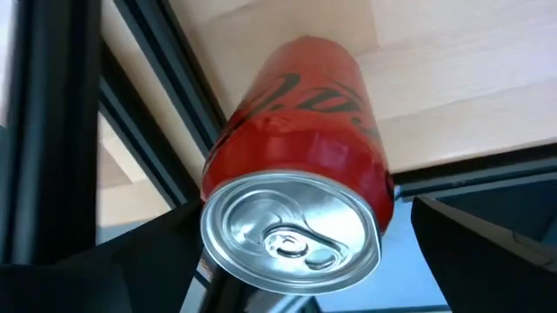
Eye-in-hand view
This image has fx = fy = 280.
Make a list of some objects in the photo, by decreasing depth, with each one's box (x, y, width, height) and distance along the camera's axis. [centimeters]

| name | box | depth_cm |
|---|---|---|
| black metal frame | [99, 43, 100, 166] | 20.7 |
| black metal frame | [393, 143, 164, 57] | 19.5 |
| black metal frame | [115, 0, 110, 156] | 16.2 |

